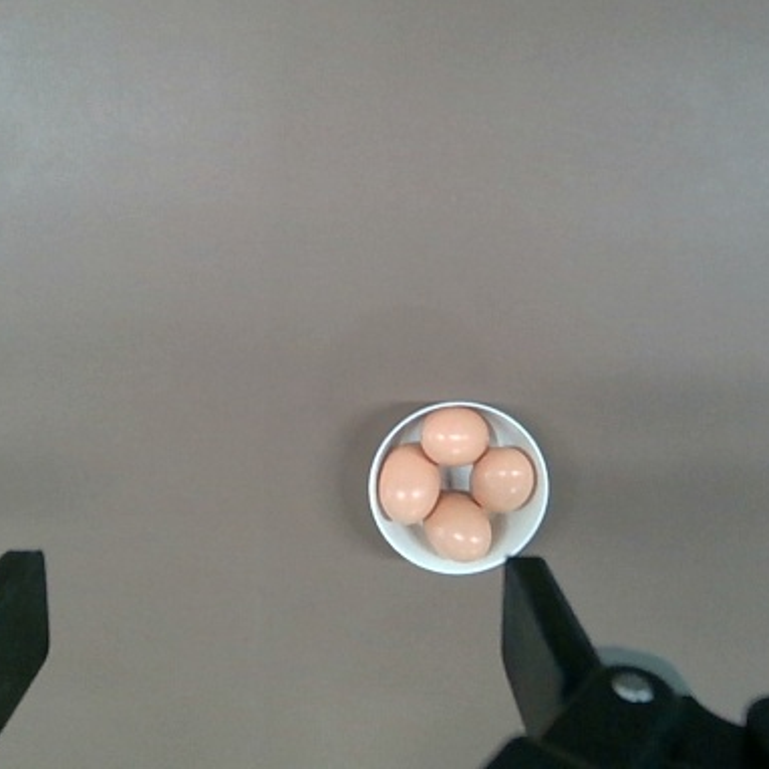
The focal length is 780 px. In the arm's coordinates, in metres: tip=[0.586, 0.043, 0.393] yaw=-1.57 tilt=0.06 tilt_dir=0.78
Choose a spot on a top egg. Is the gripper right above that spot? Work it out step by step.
Top egg: at (455, 431)
Where the gripper would land: (337, 333)
Offset right in the image ≈ 0.078 m
Offset up in the image ≈ -0.060 m
Image right, in the arm's axes = (cos(yaw), sin(yaw)) = (cos(-1.57), sin(-1.57)) = (0.001, -1.000)
Image up, in the arm's axes = (-sin(yaw), cos(yaw)) = (1.000, 0.001)
Move = offset right × image right + offset up × image up = 0.078 × (0.001, -1.000) + (-0.060) × (1.000, 0.001) = (-0.060, -0.078) m
Target = tip + move = (0.586, 0.043) + (-0.060, -0.078) = (0.526, -0.035) m
Distance to move = √((-0.060)² + (-0.078)²) = 0.098 m
Lined up (within 0.02 m)? 0.098 ≥ 0.02, so no
